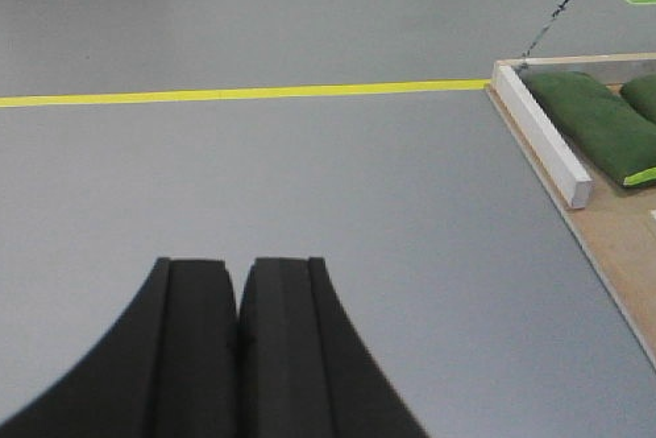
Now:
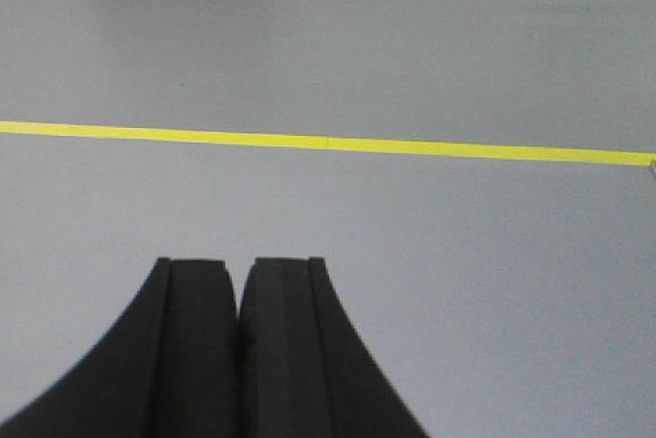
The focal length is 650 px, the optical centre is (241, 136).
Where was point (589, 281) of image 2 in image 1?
[433, 175]
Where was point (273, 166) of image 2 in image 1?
[174, 116]
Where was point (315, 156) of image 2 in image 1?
[211, 105]
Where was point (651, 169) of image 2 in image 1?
[485, 91]
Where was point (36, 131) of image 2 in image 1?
out of view
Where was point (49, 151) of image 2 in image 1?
out of view
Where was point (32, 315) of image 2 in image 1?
out of view
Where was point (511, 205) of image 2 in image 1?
[374, 126]
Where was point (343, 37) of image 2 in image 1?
[232, 8]
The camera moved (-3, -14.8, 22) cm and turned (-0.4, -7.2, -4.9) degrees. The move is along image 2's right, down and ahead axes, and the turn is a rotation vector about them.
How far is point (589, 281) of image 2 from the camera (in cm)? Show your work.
Match in image 1: (433, 175)
Lens distortion: small
With the camera's turn undone = (433, 175) rotated by (0.4, 7.2, 4.9) degrees = (521, 193)
Disparity in y = 193 - 281 = -88 px
Pixels from centre = 193 - 136 = 57 px
Depth = (focal length * move down - pixels from centre * move ahead) / disparity = (650 * (-14.8) - 57 * 22) / (-88) = (-9620 - 1254) / (-88) = -10874 / (-88) = 123.6 cm
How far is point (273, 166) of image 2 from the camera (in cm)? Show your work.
Match in image 1: (174, 116)
Lens distortion: small
With the camera's turn undone = (174, 116) rotated by (0.4, 7.2, 4.9) degrees = (258, 109)
Disparity in y = 109 - 166 = -57 px
Pixels from centre = 109 - 136 = -27 px
Depth = (focal length * move down - pixels from centre * move ahead) / disparity = (650 * (-14.8) - (-27) * 22) / (-57) = (-9620 - (-594)) / (-57) = -9026 / (-57) = 158.4 cm
